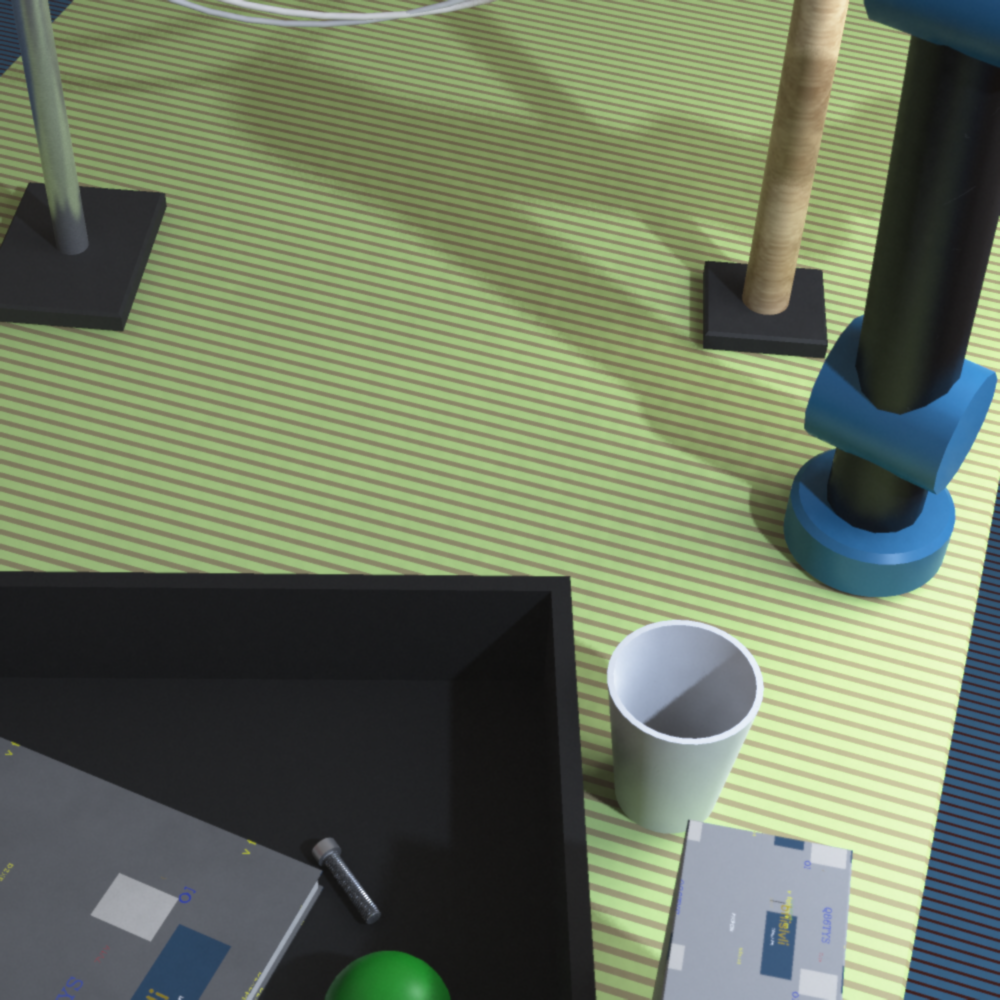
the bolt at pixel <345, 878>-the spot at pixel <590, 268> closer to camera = The bolt at pixel <345, 878>.
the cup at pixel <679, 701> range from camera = 868 millimeters.
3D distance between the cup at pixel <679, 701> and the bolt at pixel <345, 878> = 184 millimeters.
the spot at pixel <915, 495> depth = 941 millimeters.
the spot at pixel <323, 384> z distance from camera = 1074 millimeters.
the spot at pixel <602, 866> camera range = 846 millimeters.
